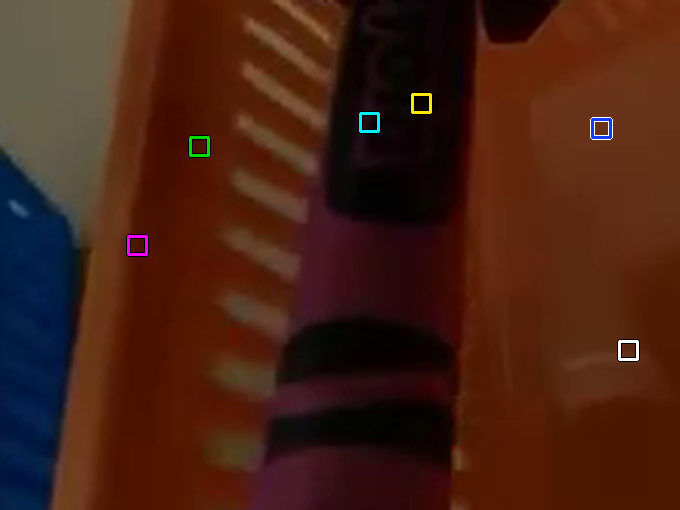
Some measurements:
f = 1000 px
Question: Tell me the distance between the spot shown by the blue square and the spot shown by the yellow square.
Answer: 0.085 m.

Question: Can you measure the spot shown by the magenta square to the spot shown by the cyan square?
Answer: 0.038 m.

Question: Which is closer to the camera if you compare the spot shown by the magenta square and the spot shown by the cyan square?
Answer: The spot shown by the cyan square.

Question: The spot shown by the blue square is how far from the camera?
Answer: 0.140 m.

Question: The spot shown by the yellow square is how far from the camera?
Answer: 0.062 m.

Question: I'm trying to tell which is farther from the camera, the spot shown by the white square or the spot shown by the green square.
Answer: The spot shown by the white square.

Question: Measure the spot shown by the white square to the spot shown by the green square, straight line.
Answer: 0.059 m.

